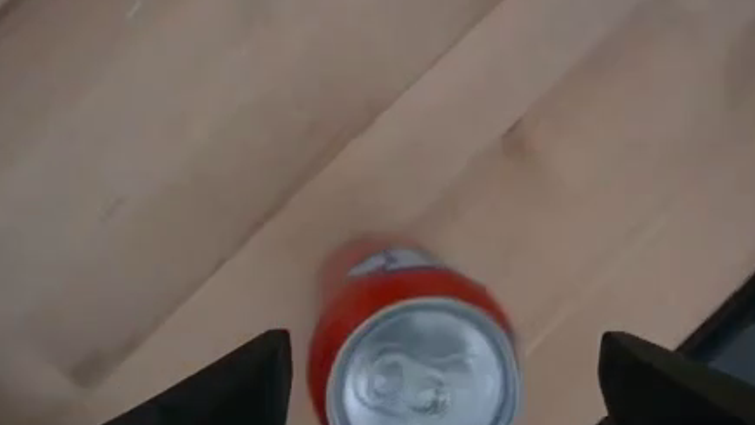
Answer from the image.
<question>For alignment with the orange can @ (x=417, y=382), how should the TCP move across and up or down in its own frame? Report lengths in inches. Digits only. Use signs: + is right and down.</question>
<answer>(-0.3, 1.2)</answer>
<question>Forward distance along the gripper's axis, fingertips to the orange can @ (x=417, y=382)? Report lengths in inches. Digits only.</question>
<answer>1.6</answer>
